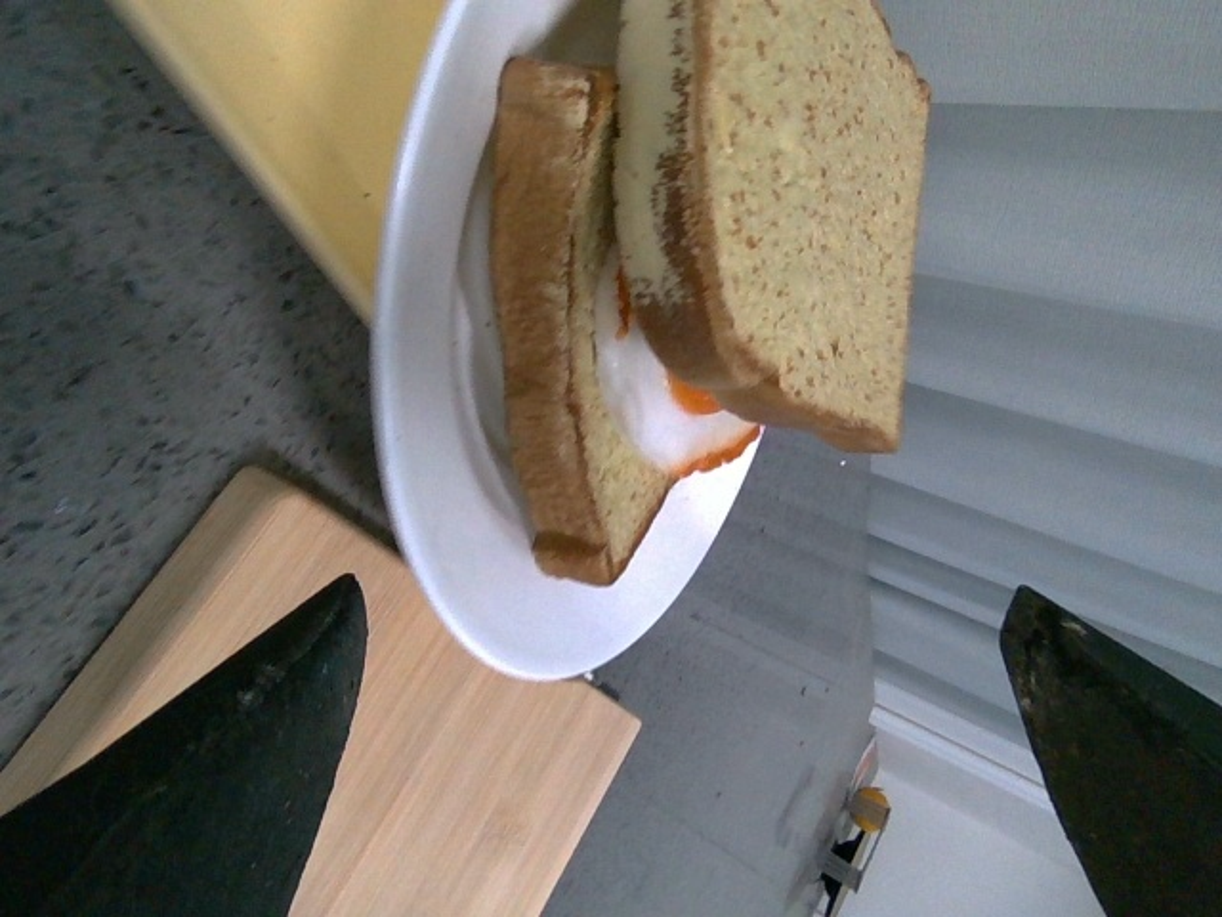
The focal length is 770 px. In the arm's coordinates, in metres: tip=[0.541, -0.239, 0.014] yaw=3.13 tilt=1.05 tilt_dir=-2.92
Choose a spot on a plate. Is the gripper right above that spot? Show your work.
Plate: at (545, 629)
Where the gripper would land: (398, 522)
Gap right in the picture ≈ 0.053 m
Gap up in the picture ≈ -0.049 m
Picture right, in the arm's axes = (cos(yaw), sin(yaw)) = (cos(3.13), sin(3.13)) = (-1.000, 0.012)
Picture up, in the arm's axes = (-sin(yaw), cos(yaw)) = (-0.012, -1.000)
Move = gap right · picture right + gap up · picture up = 0.053 · (-1.000, 0.012) + (-0.049) · (-0.012, -1.000) = (-0.052, 0.050) m
Target = tip + move = (0.541, -0.239) + (-0.052, 0.050) = (0.489, -0.189) m
Distance to move = √((-0.052)² + 0.050²) = 0.072 m
Lined up (within 0.02 m)? 0.072 ≥ 0.02, so no
